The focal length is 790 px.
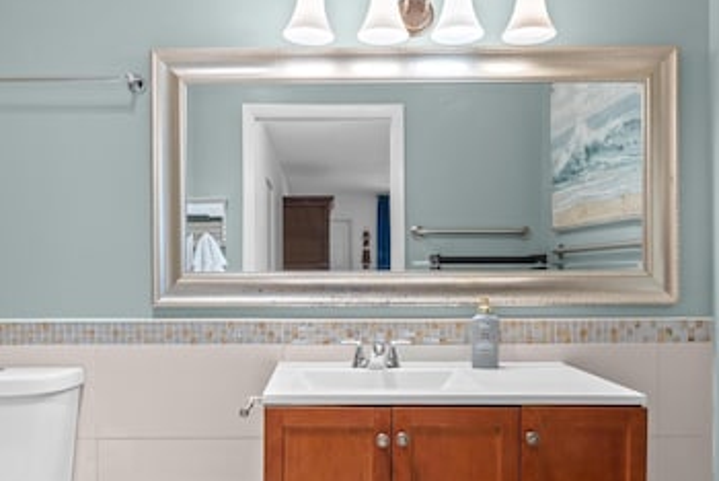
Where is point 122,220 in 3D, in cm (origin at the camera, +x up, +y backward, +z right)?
(6, -238, -72)

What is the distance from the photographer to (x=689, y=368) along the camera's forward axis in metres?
2.43

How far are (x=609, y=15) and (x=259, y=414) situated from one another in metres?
1.60

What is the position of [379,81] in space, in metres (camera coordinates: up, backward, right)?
(0.48, -2.41, 0.06)

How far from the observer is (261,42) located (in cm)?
241

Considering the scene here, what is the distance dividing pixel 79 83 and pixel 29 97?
0.16 m

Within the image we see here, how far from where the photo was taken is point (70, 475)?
228cm

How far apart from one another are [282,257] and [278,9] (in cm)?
75

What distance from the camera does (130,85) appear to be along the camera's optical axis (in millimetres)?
2372

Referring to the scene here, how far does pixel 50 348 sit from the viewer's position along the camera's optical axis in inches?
92.4

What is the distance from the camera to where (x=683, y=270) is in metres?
2.45

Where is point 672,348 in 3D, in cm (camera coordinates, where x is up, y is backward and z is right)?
(-33, -243, 94)

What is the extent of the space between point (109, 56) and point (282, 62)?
526 mm

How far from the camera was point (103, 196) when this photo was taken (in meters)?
2.38

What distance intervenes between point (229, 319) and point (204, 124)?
1.95ft

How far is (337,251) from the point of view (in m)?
2.40

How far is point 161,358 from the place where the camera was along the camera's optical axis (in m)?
2.36

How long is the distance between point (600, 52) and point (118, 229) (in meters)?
1.54
